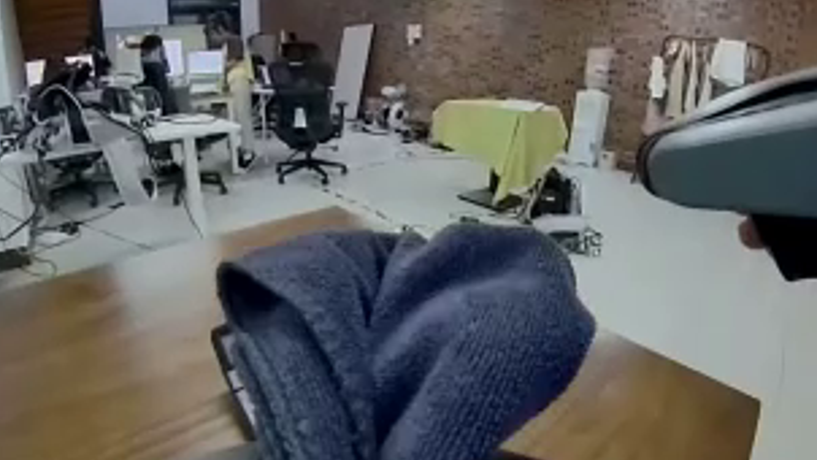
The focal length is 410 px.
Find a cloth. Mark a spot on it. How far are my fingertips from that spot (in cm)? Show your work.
Where the fingertips would meet: pixel (386, 431), depth ≈ 11.0 cm
Cloth: pixel (515, 139), depth ≈ 240.3 cm
Forward = object depth - fingertip depth = 240.3 - 11.0 = 229.3 cm
Right of the fingertips ≈ 96.6 cm
Down from the fingertips ≈ -70.1 cm
Total distance = √(forward² + right² + down²) = √(229.3² + 96.6² + (-70.1)²) = 258.5 cm
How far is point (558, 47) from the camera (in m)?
4.36
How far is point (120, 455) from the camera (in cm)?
20.3
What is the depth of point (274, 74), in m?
2.98
